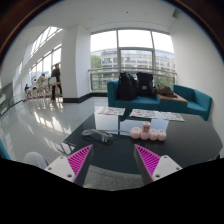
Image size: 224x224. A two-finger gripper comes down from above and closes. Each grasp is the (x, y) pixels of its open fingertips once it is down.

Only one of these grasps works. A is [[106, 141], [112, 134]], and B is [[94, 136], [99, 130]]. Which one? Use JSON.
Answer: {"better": "B", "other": "off_balance"}

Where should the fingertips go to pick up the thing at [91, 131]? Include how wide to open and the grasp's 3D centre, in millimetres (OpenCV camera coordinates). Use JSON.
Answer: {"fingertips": [[96, 138], [104, 130]], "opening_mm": 84, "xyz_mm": [-61, 121, 462]}

